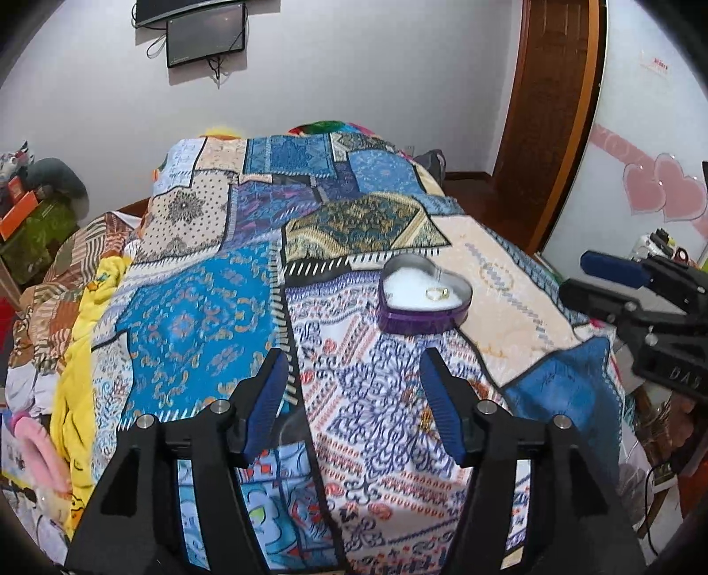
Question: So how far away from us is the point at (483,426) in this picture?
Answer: 7cm

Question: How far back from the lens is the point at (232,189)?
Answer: 57cm

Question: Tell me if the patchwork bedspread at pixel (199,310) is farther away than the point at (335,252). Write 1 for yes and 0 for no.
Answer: 0

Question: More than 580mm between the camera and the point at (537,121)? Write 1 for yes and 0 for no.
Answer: 1

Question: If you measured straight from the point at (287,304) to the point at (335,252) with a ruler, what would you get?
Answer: 10cm

